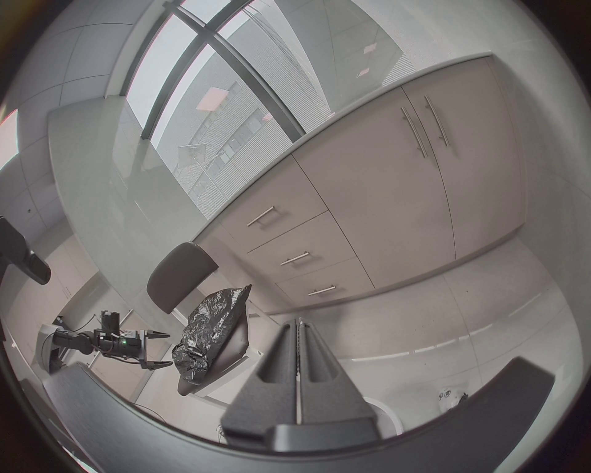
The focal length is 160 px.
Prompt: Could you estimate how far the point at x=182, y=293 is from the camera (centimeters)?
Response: The camera is 64.5 centimeters from the point at x=182, y=293.

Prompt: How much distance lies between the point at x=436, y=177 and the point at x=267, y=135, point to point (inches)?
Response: It comes to 33.8 inches.

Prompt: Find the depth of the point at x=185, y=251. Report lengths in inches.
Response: Maybe 25.1 inches.

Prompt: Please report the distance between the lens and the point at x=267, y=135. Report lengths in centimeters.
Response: Somewhere near 83.5 centimeters.

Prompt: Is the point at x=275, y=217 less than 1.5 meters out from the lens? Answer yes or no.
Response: yes

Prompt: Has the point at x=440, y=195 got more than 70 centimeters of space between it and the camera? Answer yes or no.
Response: no

